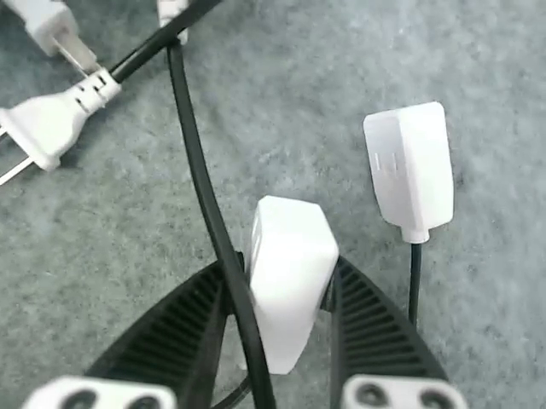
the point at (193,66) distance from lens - 15.1 cm
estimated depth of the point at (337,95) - 16.6 cm
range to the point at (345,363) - 8.5 cm
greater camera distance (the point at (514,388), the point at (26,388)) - the point at (514,388)
